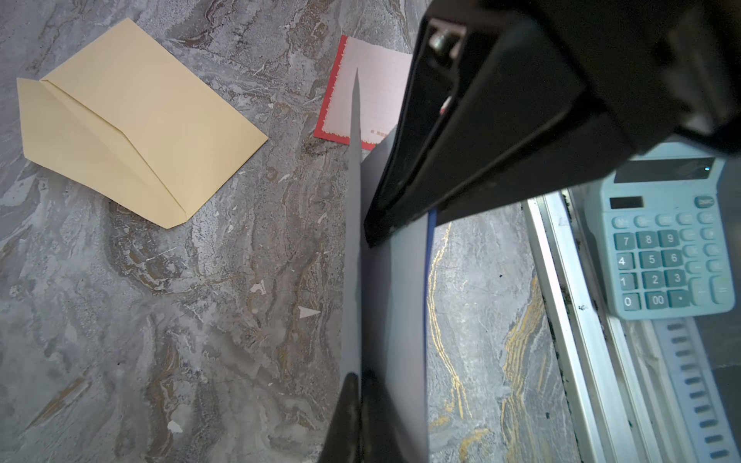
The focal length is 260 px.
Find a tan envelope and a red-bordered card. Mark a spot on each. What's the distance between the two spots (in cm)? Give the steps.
Tan envelope: pixel (132, 124), depth ≈ 26.0 cm
Red-bordered card: pixel (369, 92), depth ≈ 28.5 cm
Difference in the image plane ≈ 24.1 cm
Depth difference = 28.5 − 26.0 = 2.5 cm
Straight-line distance = √(difference in the image plane² + depth difference²) = √(24.1² + 2.5²) = 24.2 cm
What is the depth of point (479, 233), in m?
0.26
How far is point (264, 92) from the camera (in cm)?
27.9
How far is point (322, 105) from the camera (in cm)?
27.8
